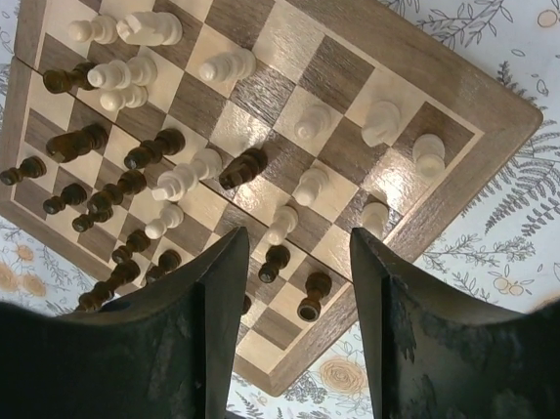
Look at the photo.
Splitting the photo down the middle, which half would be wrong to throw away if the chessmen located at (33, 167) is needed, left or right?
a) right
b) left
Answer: b) left
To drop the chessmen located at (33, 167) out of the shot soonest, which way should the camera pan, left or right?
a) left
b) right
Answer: b) right
